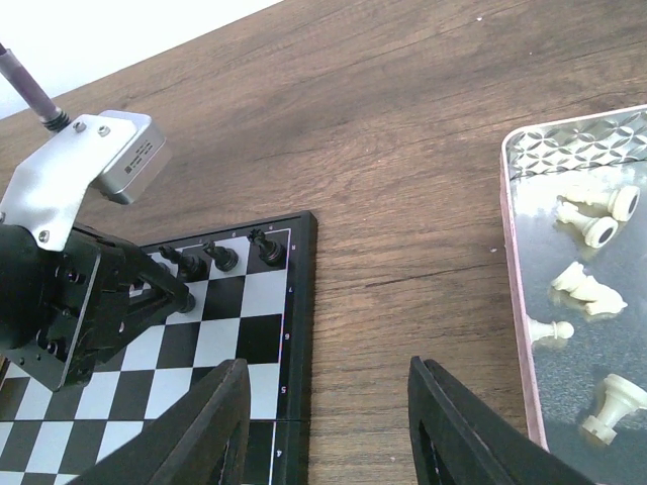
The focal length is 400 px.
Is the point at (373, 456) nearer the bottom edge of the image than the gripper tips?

yes

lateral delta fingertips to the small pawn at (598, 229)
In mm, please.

right 143 millimetres

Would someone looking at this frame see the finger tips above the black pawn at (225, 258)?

no

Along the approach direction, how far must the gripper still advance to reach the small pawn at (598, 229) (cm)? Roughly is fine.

12 centimetres

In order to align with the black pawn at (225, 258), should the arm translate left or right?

left

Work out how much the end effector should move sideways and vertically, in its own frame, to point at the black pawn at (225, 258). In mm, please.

left 72 millimetres, then down 58 millimetres

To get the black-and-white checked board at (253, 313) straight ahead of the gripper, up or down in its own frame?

down

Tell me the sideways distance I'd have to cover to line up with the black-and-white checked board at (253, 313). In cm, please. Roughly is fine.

left 5 centimetres

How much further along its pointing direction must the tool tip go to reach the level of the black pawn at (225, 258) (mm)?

178 millimetres

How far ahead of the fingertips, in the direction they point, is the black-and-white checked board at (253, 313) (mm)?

147 millimetres

